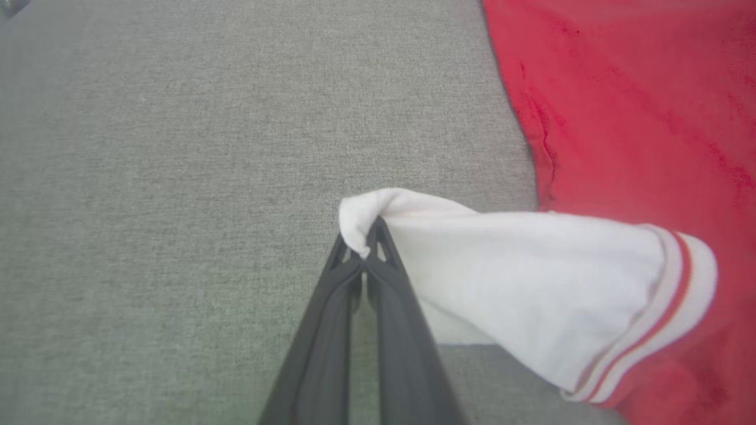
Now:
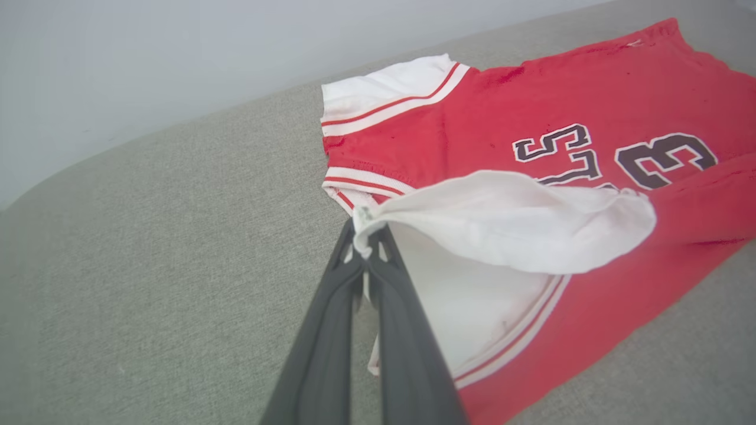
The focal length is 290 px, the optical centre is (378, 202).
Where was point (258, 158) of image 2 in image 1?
out of view
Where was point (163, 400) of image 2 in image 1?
[178, 132]
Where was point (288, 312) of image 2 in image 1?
[334, 99]
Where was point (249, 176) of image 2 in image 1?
out of view
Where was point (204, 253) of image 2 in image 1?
[259, 34]
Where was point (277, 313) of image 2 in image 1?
[322, 97]
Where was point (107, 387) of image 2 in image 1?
[123, 110]
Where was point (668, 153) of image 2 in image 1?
out of view
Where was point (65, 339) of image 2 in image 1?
[94, 67]
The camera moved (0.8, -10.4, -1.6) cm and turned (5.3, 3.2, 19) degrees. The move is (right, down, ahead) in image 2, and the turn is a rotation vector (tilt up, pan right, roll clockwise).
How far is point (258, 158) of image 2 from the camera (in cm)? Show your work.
Same point in image 1: out of view, so can't triangulate
Depth ≈ 28.0 cm
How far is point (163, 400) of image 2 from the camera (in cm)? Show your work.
Same point in image 1: (178, 132)
Lens distortion: too large to triangulate
Depth ≈ 16.5 cm
